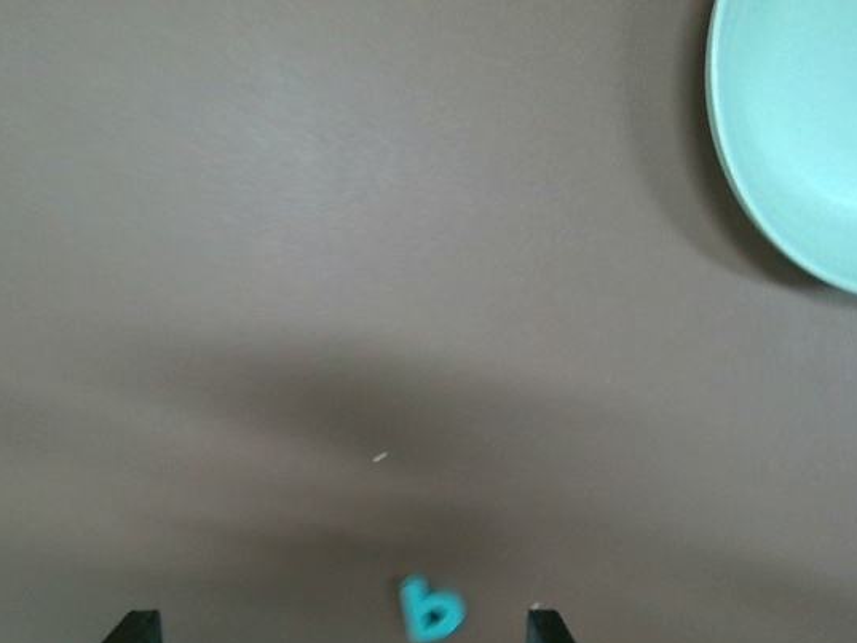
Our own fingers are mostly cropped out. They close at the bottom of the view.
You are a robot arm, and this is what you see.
how far left-right is the blue plate at 797,67 relative to the hand
Give it in cm. Tell me briefly. Answer: Approximately 18.7 cm to the right.
Still short of the blue plate at 797,67 after the jaws advance 6.3 cm straight ahead? True or false? Answer: True
In the gripper's own coordinates, how far up or down is the blue plate at 797,67 from its approach axis, in cm? Tell me briefly. Answer: Target offset 19.1 cm up.
